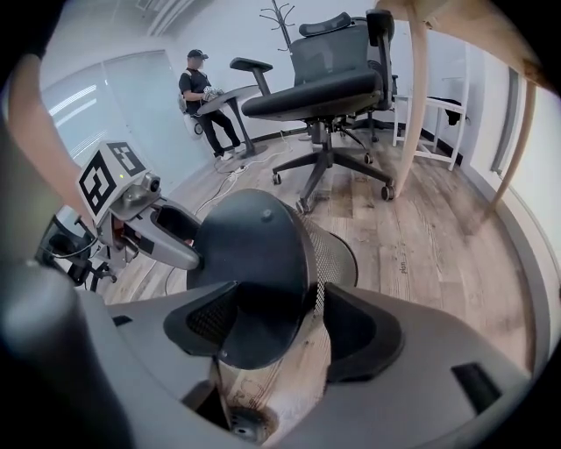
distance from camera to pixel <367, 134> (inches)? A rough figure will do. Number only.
48
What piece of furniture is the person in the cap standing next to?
A small table
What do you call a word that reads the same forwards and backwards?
A palindrome
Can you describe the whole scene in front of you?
I'm in a bright office with a wood-look floor and white walls, with my gripper's jaws around a dark object with a mesh side. Another gripper with black-and-white square markers is on the left, with a bare arm behind it. Further back there is a dark office chair, and a person in dark clothes and a cap stands by a small table.
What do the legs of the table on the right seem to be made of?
Light-coloured wood
